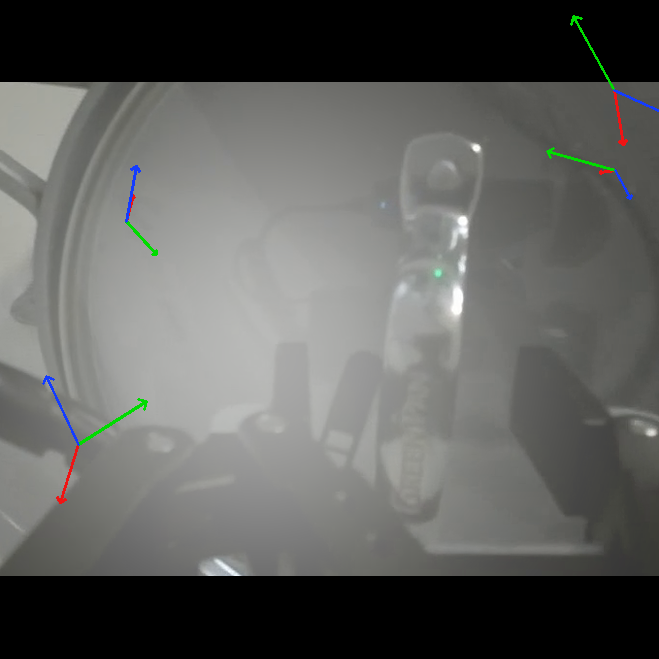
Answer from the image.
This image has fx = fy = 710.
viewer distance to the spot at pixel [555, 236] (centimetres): 20
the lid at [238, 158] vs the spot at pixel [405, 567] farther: lid at [238, 158]
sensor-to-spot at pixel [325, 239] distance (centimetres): 20
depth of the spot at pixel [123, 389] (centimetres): 21
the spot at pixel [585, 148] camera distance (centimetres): 19
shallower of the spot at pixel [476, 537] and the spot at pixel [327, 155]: spot at pixel [327, 155]
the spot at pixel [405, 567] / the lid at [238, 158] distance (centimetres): 13
